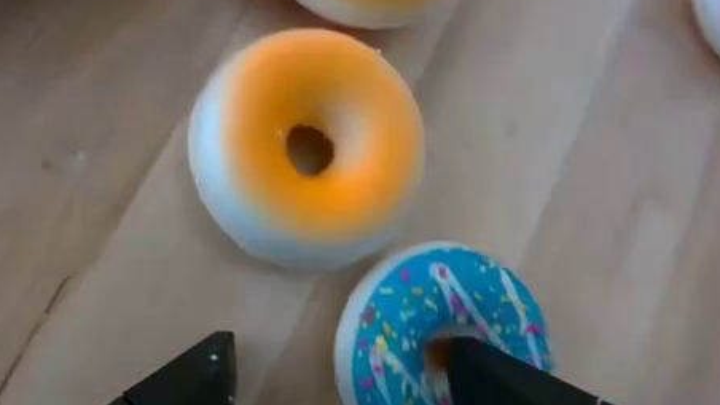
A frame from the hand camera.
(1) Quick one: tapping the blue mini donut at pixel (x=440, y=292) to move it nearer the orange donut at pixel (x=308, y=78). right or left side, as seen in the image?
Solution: right
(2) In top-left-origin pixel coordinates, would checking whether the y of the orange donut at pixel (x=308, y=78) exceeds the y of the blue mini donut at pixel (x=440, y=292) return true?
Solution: no
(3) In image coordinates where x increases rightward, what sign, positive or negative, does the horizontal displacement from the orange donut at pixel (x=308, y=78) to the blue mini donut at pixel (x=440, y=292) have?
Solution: positive
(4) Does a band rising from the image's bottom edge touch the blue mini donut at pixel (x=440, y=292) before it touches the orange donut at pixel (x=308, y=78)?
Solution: yes
